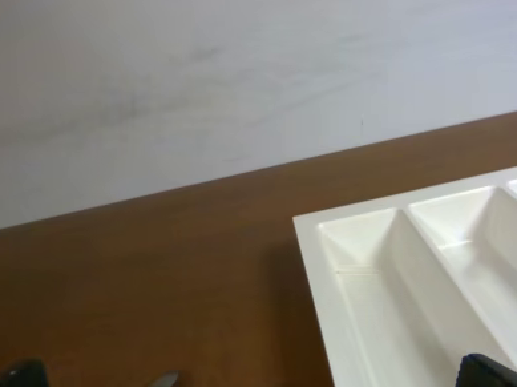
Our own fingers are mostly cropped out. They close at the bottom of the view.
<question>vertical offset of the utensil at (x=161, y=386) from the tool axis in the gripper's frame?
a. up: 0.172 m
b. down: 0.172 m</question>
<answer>b</answer>
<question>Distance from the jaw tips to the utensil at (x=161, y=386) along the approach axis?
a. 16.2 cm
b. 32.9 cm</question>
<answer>a</answer>
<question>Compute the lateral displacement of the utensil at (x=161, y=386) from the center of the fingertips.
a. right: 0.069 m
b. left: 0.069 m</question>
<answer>b</answer>
